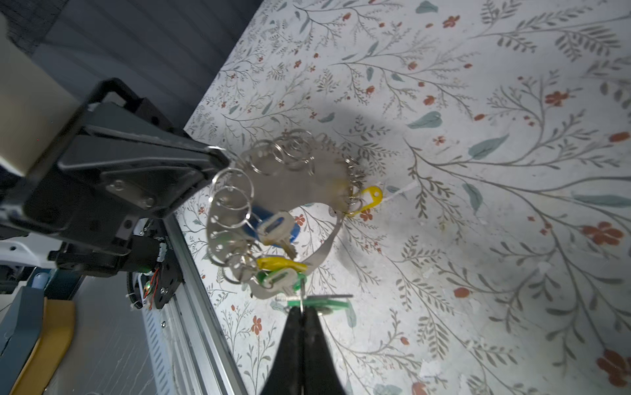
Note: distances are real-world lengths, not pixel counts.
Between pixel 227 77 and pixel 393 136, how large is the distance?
0.47 metres

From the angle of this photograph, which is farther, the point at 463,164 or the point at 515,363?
the point at 463,164

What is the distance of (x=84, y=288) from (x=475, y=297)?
0.89 metres

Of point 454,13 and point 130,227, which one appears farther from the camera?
point 454,13

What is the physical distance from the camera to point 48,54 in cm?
44.8

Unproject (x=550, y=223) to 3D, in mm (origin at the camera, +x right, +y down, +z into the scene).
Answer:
(183, 22, 164)

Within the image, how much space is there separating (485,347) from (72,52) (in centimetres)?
79.0

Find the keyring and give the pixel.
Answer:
[283, 181]

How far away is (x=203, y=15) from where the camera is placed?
1.900 feet

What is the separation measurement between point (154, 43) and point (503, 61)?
26.94 inches

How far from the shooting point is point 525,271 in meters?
0.16

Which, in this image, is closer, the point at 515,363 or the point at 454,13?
the point at 515,363

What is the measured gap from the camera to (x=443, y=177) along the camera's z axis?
0.21 metres

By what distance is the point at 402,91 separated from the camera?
0.27 m

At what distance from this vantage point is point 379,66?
0.30 metres

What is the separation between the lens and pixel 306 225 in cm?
28.2

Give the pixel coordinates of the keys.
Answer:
(328,303)

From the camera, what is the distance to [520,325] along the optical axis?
0.16 metres

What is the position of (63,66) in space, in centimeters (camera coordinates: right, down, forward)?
(-50.7, -24.9, 46.5)
